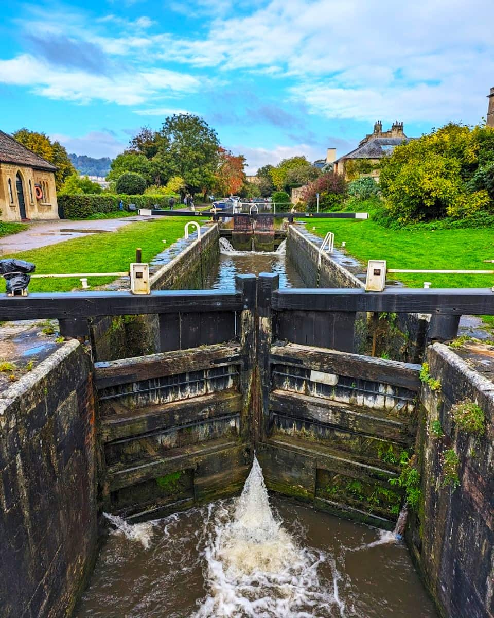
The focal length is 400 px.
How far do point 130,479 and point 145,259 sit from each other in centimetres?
602

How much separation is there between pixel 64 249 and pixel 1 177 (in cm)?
1261

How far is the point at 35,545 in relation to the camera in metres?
3.27

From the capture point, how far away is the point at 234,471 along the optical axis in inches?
219

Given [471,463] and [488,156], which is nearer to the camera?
[471,463]

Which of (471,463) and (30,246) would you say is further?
(30,246)

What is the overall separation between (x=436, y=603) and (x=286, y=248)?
68.5 ft

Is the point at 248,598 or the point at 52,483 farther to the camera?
the point at 248,598

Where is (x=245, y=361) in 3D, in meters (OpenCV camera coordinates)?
(-0.02, 0.71, 5.43)

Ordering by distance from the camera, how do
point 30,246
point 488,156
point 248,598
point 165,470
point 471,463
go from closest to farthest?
point 471,463, point 248,598, point 165,470, point 30,246, point 488,156

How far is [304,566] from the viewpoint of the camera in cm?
459

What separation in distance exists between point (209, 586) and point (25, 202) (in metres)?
23.3

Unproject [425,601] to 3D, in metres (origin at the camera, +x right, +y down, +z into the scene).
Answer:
(1.82, 2.97, 4.09)

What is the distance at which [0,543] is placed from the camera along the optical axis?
9.20 ft

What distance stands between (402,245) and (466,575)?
1074 centimetres

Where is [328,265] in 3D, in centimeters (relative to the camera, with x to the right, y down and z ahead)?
(209, -112, 1034)

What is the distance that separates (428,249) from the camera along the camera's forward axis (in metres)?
11.6

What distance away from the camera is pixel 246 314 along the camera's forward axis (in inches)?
207

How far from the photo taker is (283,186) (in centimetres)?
5416

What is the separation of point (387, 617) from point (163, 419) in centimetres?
312

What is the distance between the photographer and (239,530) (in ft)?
16.6

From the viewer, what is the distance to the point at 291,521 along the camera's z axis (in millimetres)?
5211

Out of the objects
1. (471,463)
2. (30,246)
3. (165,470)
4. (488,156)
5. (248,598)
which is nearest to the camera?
(471,463)
